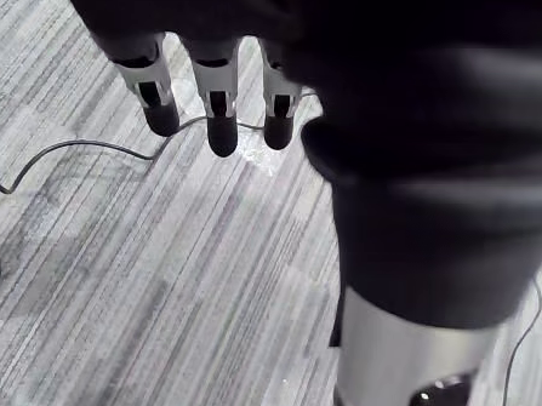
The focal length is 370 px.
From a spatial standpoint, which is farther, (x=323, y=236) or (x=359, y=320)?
(x=323, y=236)

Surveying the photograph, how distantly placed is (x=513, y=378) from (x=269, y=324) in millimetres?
928

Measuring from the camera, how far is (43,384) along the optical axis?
0.531 meters

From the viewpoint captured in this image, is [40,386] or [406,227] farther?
[40,386]

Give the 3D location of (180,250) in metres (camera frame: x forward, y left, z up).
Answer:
(0.628, 0.157, -0.082)

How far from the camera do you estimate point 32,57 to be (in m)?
0.511

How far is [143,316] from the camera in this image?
596mm

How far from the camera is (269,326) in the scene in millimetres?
712

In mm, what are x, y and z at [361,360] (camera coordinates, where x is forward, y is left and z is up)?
(98, -24, -41)

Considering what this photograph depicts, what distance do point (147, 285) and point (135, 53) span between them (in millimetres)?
548

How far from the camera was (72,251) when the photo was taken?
0.548 metres

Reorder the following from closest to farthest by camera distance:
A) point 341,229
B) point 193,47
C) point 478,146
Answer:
point 478,146 → point 341,229 → point 193,47

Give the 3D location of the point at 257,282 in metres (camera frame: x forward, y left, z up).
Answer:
(0.700, 0.026, -0.152)

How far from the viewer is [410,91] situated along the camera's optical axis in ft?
0.201

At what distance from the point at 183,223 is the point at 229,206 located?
0.089 m

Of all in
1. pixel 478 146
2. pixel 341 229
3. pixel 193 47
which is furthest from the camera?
pixel 193 47

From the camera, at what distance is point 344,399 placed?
0.382ft

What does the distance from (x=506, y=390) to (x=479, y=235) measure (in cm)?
140.1

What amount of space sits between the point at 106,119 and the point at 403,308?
1.858ft

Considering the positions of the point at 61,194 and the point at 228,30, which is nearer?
the point at 228,30

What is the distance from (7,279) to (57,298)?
7.1 centimetres

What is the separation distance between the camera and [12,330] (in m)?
0.516

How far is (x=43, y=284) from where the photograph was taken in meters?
0.533
